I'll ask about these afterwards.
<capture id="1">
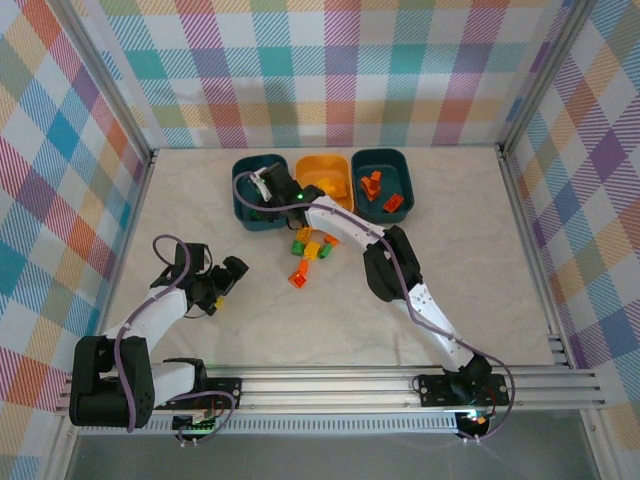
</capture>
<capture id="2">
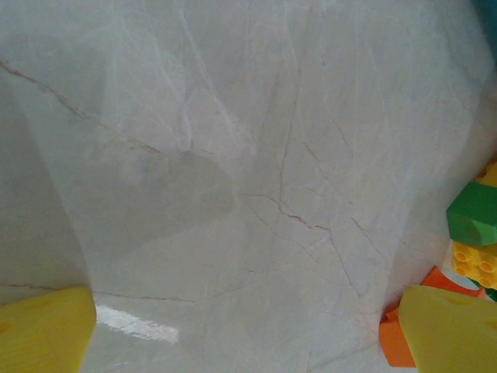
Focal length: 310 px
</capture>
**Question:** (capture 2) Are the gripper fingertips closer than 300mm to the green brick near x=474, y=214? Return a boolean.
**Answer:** True

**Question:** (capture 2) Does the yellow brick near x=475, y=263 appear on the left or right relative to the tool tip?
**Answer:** Right

